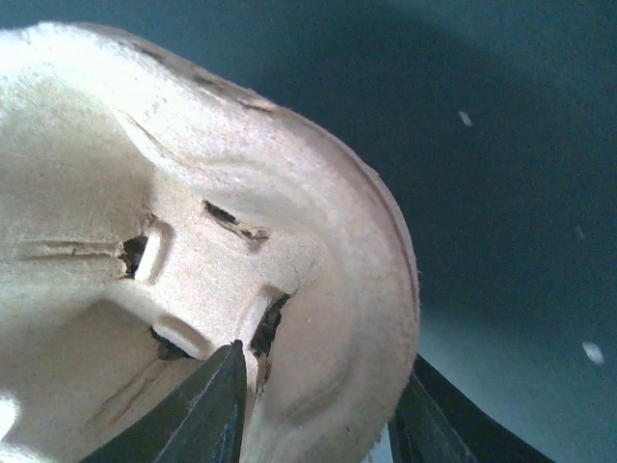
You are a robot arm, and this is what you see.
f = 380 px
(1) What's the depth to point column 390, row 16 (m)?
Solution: 0.116 m
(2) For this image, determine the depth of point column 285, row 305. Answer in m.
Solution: 0.101 m
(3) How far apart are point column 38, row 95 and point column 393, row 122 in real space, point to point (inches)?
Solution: 3.7 in
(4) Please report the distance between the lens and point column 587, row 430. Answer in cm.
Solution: 11.5 cm
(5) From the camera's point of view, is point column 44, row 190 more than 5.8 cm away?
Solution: yes
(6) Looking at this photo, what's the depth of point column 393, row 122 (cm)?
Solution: 12.0 cm
